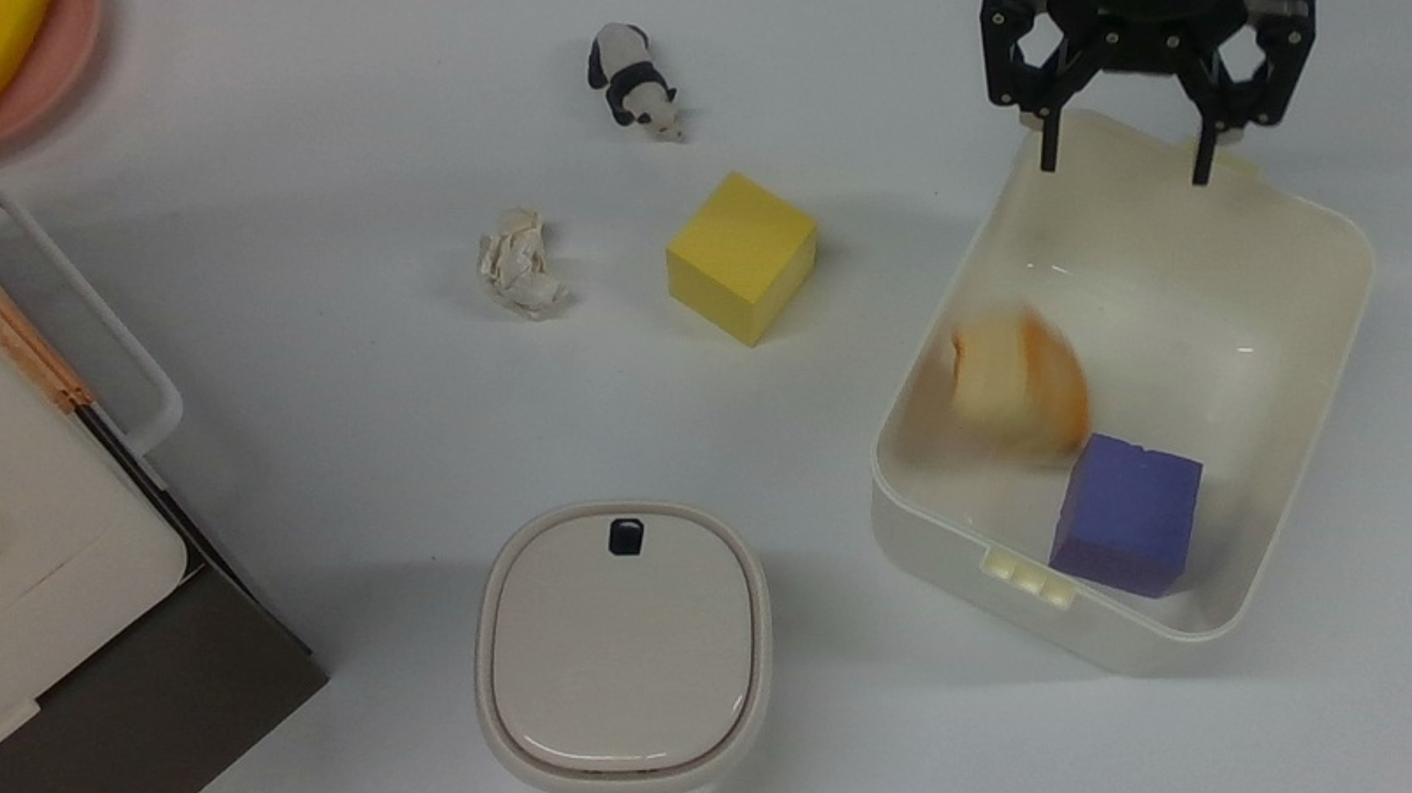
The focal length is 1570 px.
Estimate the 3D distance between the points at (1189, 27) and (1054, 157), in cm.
10.0
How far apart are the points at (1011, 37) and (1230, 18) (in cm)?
9.3
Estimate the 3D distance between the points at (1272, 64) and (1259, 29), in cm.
1.6
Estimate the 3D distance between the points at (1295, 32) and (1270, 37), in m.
0.014
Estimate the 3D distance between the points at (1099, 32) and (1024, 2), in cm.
3.7
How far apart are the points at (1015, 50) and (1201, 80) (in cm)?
8.2
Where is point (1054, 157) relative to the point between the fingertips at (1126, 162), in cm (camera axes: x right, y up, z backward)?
-3.6, 0.2, 0.9
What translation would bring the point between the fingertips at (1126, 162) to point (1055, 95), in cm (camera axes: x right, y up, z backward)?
-4.1, 2.7, 4.0
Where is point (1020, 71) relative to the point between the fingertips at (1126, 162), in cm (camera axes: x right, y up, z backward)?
-5.6, 3.9, 3.3
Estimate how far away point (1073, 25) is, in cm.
68.3
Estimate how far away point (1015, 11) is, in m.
0.691
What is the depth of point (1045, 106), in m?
0.720
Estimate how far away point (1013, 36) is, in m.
0.693
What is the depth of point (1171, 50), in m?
0.673
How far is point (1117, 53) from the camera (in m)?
0.691
